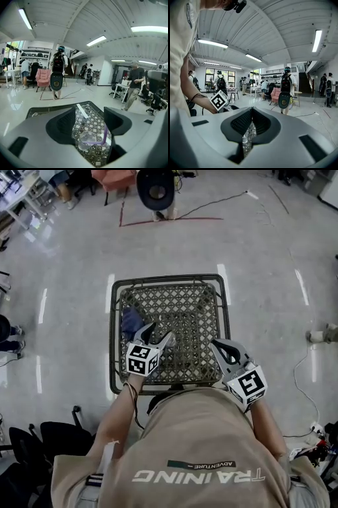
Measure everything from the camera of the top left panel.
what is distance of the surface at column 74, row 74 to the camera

roughly 19.3 ft

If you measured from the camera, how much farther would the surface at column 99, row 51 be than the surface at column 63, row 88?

roughly 2.9 ft

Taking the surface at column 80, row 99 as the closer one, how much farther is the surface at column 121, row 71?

roughly 8.9 ft

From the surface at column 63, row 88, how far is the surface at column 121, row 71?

roughly 19.3 ft

